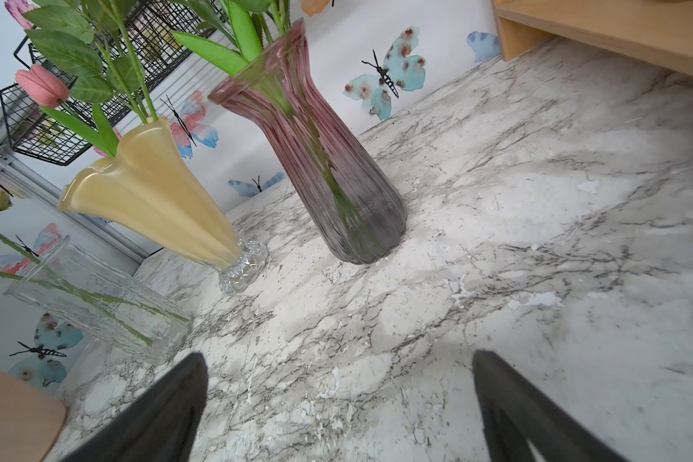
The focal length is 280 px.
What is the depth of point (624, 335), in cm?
16.4
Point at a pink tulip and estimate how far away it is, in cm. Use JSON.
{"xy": [43, 86], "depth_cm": 32.9}
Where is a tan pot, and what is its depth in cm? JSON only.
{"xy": [8, 426], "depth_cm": 37.1}
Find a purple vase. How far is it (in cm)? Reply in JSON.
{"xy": [351, 199], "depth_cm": 26.6}
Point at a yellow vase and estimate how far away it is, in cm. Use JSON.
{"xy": [140, 189], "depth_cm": 29.7}
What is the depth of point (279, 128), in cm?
23.3
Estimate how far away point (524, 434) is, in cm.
7.3
